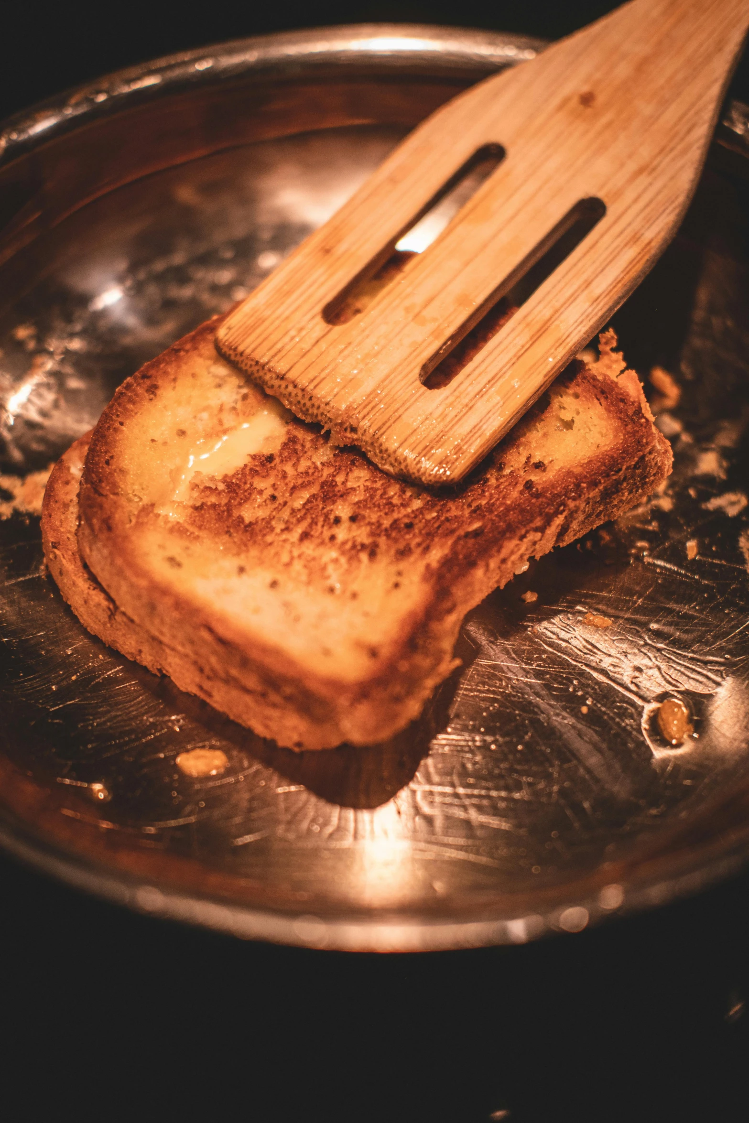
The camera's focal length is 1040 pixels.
Check whether the distance from the camera to the slice of toast located at (317, 539) is below 30 cm. (yes/no)
=> Yes
How far away does point (52, 717) sit from the point where this was shot in centimetres?
=> 19.9 cm
how far away is the slice of toast located at (317, 539) from point (565, 424)
Give it in centimetres.
=> 5.7 cm
